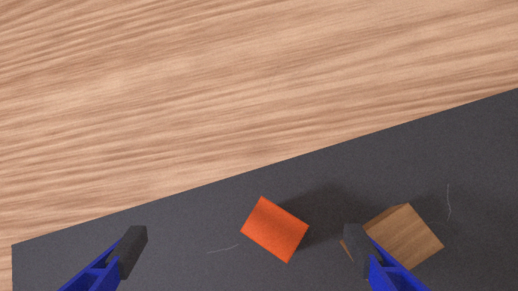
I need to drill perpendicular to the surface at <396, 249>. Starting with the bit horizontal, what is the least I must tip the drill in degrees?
Approx. 90°.
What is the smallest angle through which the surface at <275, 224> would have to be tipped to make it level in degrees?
Approx. 0°.
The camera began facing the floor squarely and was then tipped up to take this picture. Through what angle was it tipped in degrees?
Approx. 17°.
